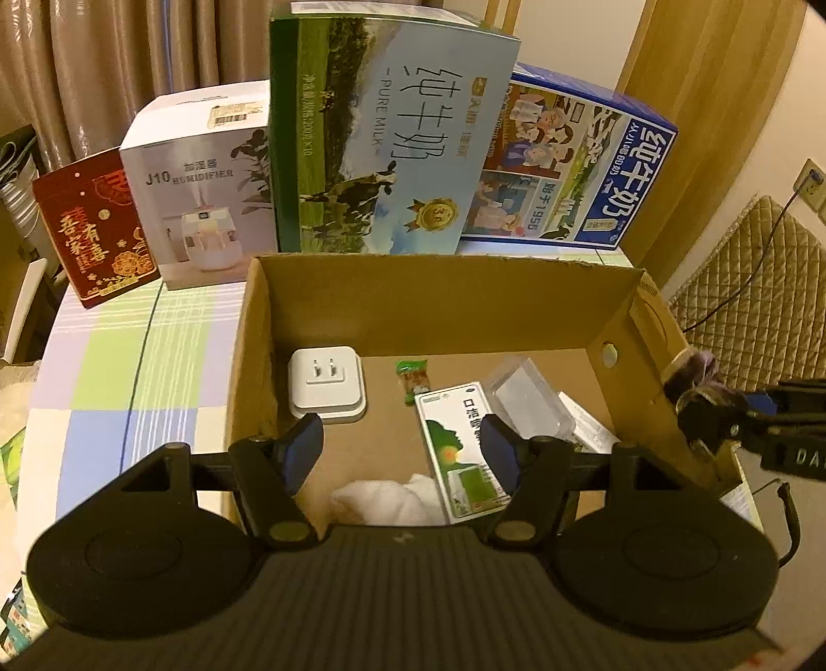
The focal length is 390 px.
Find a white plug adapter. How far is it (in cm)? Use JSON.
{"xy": [325, 376], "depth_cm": 30.6}
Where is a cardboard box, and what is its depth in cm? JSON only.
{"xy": [193, 152], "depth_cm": 25.8}
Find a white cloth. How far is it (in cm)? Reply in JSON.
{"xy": [362, 501], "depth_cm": 24.0}
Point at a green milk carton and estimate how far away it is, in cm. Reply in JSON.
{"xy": [385, 103], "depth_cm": 27.4}
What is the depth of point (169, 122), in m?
0.251
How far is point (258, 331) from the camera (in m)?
0.229
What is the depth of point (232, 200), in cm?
30.8
